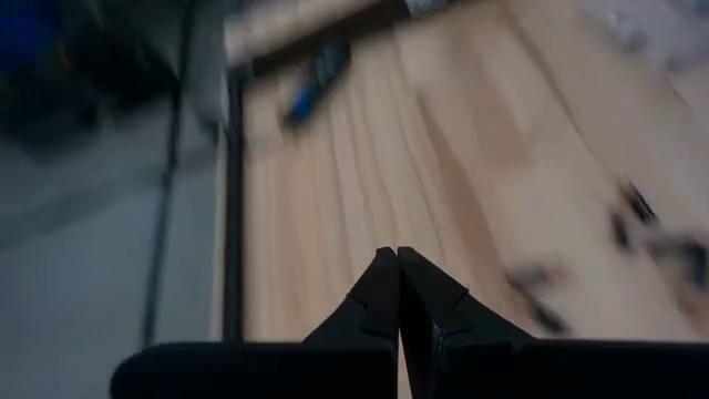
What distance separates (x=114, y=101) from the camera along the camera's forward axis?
2108mm

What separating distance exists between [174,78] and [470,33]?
216.5cm

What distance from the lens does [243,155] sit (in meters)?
0.493

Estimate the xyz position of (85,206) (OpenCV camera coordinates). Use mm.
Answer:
(-1497, 22, 1961)

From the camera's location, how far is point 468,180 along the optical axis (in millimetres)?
366

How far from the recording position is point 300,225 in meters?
0.413

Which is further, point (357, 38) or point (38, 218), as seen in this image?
point (38, 218)

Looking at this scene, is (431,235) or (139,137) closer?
(431,235)

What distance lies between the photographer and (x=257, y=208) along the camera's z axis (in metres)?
0.446

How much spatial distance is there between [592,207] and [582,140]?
71mm

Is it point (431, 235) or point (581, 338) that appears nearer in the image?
point (581, 338)

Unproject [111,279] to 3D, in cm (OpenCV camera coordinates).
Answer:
(-114.9, 36.1, 166.3)

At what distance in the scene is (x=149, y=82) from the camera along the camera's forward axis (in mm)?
2068

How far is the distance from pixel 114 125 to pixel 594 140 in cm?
257.5

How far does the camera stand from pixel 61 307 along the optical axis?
1.701m

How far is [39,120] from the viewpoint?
7.202 feet

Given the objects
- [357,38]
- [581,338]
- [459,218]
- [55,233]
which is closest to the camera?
[581,338]

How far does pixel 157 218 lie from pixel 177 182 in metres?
0.201

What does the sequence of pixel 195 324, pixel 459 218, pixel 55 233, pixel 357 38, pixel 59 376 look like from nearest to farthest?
pixel 459 218, pixel 357 38, pixel 195 324, pixel 59 376, pixel 55 233

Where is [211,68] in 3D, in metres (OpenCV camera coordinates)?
(-0.859, -0.793, 2.102)

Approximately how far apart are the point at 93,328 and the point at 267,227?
165.2 cm

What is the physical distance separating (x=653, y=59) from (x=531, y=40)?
0.118m

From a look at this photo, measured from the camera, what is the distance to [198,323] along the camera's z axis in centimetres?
139.6
